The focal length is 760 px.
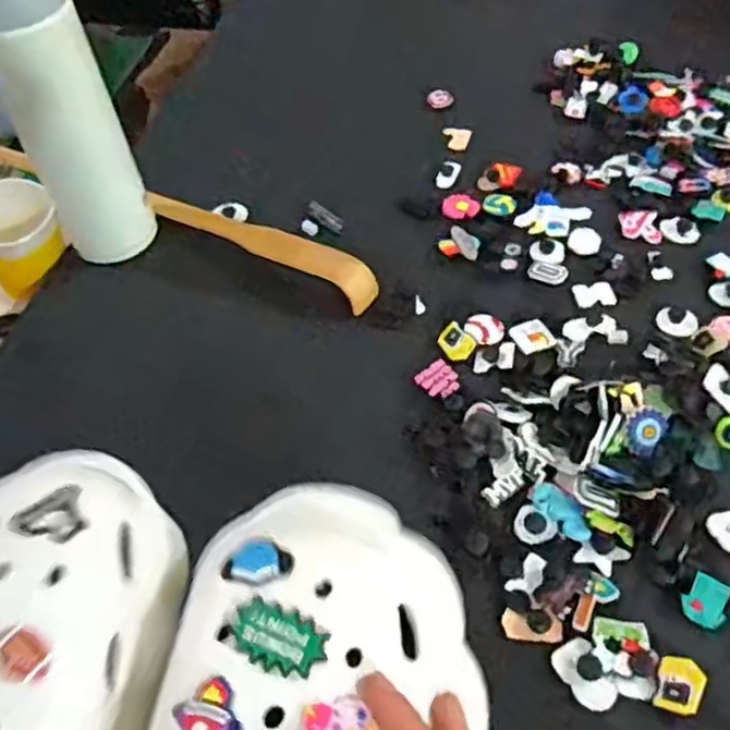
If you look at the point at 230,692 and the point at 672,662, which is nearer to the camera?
the point at 230,692

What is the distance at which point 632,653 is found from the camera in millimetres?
361

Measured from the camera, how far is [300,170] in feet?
3.33

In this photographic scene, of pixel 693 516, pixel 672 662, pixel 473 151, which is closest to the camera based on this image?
pixel 672 662

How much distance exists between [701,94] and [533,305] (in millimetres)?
281

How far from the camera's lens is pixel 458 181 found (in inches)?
23.42

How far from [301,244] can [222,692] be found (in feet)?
1.04

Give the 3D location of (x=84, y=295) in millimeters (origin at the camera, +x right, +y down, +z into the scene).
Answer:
(-195, -51, 533)

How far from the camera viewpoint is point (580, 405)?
0.44 m

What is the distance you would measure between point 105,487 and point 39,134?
0.862ft

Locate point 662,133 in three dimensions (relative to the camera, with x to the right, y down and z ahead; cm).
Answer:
(24.5, -19.2, 60.4)

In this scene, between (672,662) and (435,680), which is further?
(672,662)

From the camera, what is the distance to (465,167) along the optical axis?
0.61m

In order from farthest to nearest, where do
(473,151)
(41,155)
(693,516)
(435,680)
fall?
(473,151), (41,155), (693,516), (435,680)

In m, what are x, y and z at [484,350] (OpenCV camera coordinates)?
(0.076, -0.011, 0.481)

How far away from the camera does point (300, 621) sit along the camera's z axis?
0.928ft

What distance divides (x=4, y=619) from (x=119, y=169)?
0.34 m

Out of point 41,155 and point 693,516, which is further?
point 41,155

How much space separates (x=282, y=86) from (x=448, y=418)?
68.1 cm

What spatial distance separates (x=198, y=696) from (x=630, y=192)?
0.47 m

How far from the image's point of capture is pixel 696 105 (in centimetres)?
61.4

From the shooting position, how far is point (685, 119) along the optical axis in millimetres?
607

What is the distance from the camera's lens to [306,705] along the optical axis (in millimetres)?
272
